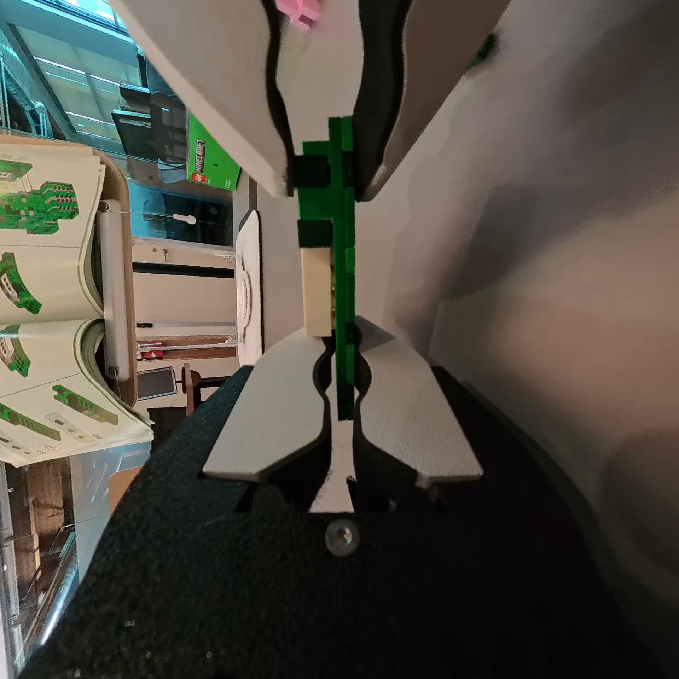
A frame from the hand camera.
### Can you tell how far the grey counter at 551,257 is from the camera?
8.3 cm

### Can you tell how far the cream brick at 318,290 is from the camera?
9.5 cm

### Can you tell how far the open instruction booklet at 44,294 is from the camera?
30.8 cm

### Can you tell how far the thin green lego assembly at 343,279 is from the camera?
9.0 cm

